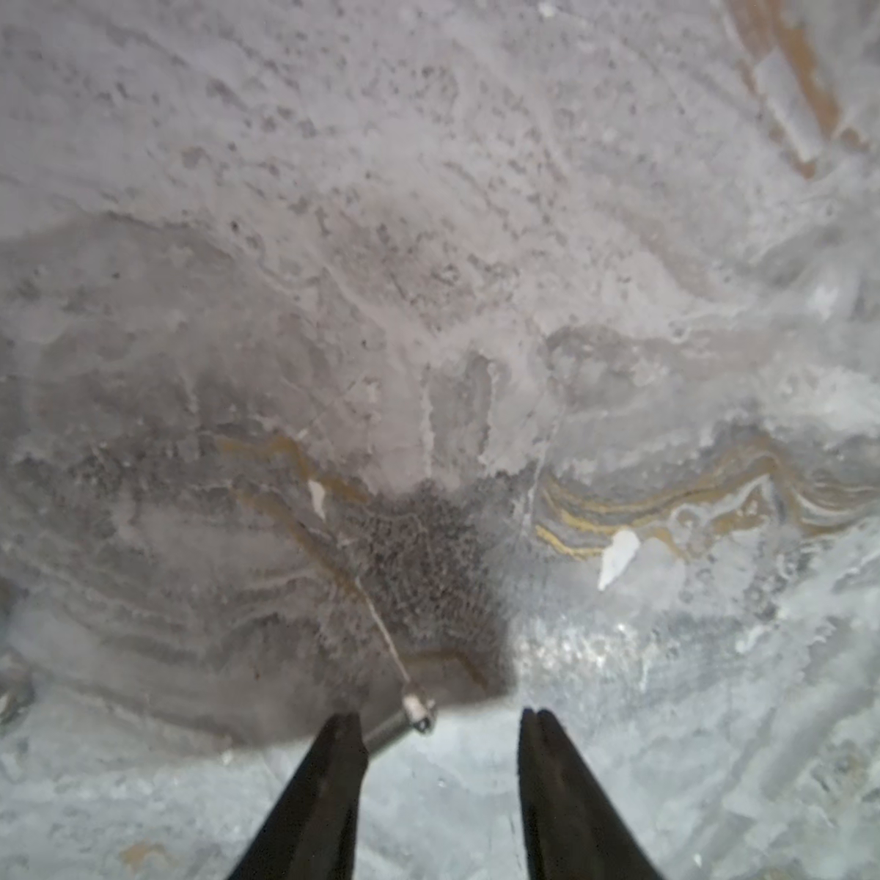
The separation between the fingertips and the tiny silvery metal screws at pixel [422, 719] measures 1cm.
